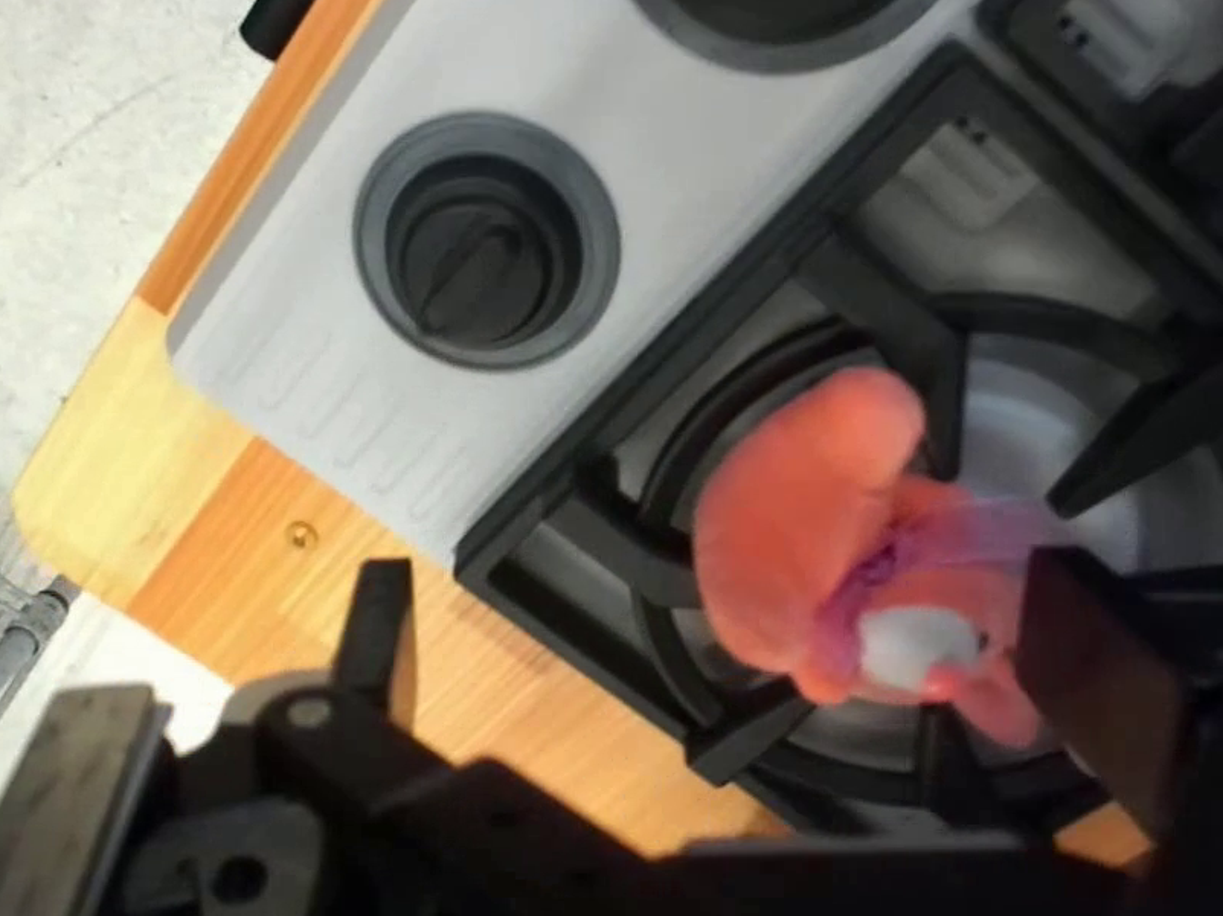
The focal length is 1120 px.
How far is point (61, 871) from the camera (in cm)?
9.0
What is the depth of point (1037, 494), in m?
0.191
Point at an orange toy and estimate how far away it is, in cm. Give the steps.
Position in the image: (854, 557)
Edges: (850, 697), (916, 397)
Size in the image = √((916 - 850)² + (697 - 397)²) = 307 px
True size ≈ 5.0 cm
Depth = focal length · true size / size in the image = 1120 · 5.0 / 307 = 18.2 cm
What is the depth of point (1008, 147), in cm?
16.8
